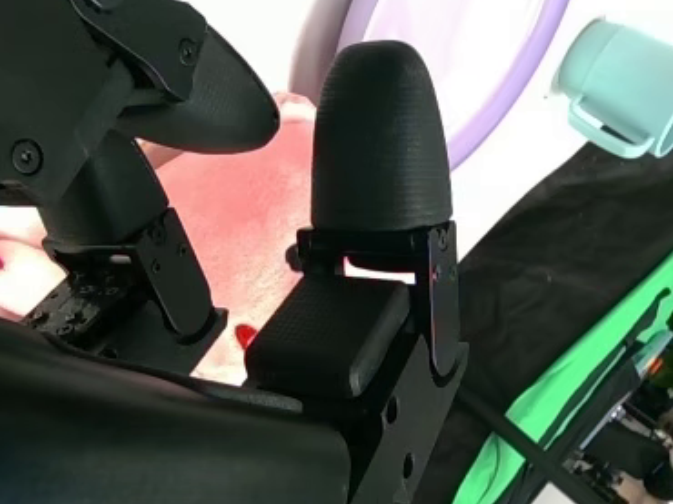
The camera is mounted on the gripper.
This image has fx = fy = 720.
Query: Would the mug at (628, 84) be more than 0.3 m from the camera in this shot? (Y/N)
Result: Y
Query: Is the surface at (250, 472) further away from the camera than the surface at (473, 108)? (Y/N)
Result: N
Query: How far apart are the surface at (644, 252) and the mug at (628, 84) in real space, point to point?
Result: 0.483 m
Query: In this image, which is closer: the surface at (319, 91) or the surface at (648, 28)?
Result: The surface at (319, 91)
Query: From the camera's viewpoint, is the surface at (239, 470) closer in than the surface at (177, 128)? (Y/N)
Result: Y
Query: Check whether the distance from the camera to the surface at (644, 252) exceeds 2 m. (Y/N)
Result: N
